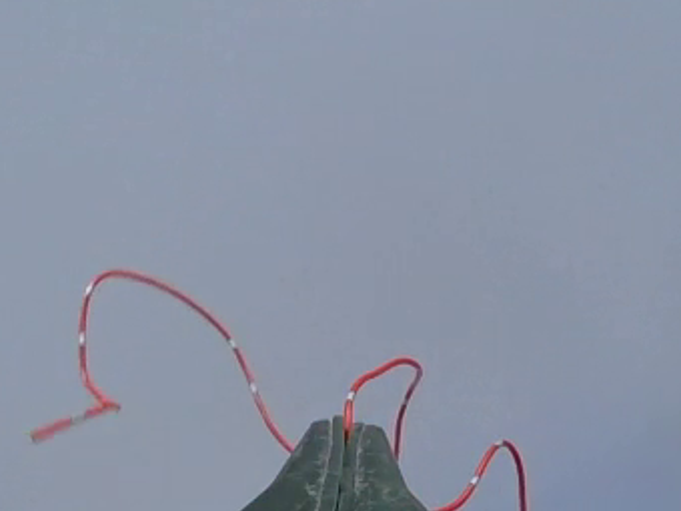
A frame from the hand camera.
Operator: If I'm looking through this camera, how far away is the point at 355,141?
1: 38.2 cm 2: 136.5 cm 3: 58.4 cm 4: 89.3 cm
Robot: 3
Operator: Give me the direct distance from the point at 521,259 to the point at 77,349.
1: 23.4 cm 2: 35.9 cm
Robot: 2
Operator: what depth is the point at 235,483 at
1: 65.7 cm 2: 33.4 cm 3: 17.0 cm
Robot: 1
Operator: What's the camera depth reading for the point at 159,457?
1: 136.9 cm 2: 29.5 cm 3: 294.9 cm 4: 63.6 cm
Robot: 4
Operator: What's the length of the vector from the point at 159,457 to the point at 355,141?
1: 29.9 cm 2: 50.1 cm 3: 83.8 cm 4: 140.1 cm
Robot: 1
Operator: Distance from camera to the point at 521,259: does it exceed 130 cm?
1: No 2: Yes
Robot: 1
